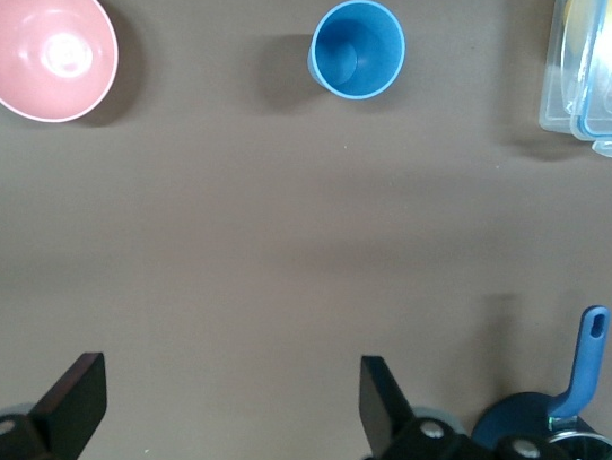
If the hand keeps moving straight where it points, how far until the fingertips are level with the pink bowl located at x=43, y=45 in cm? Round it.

31

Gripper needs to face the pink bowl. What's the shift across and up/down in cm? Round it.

22 to the left; 19 up

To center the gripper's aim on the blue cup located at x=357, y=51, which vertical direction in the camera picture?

up

